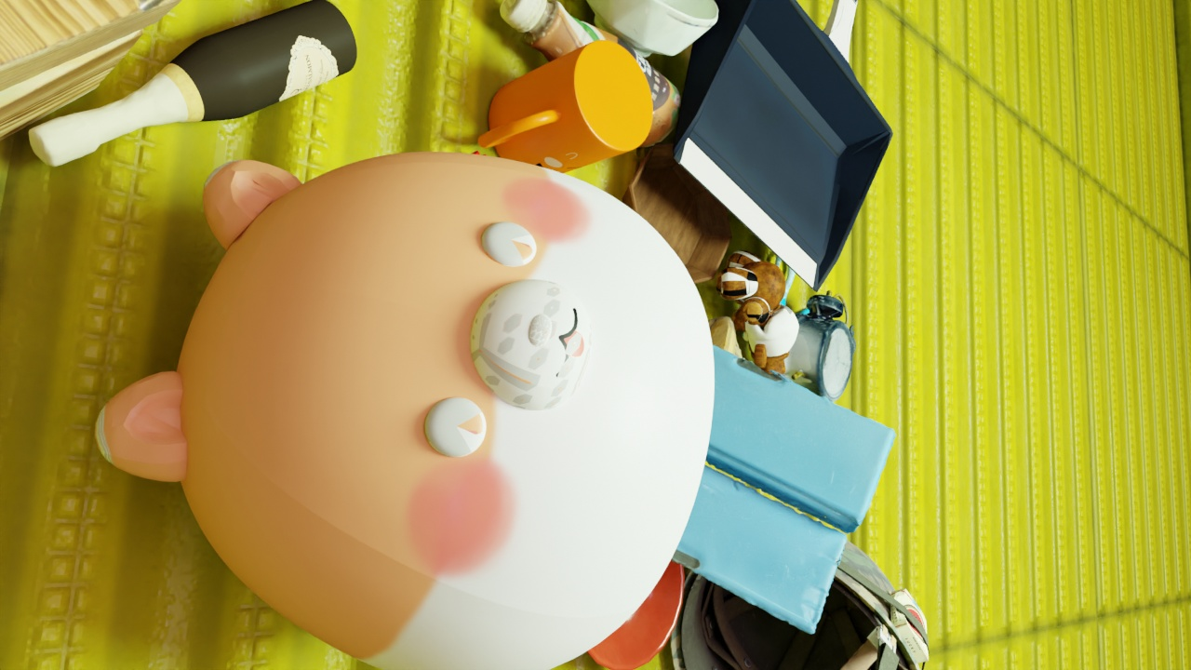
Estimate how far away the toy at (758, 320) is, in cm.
79.0
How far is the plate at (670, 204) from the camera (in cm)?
74.9
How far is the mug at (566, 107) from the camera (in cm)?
61.2
